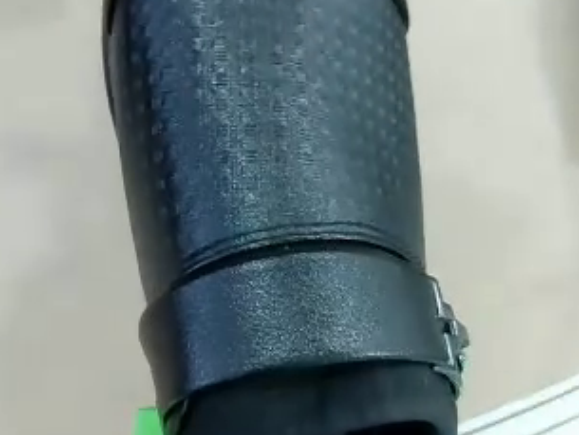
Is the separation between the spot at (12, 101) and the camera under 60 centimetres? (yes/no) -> Yes
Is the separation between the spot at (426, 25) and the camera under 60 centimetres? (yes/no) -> Yes
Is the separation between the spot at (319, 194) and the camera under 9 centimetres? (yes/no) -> No
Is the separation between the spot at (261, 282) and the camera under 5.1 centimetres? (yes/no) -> No
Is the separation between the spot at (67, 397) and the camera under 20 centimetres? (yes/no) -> No
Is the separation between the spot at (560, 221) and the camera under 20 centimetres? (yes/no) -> No
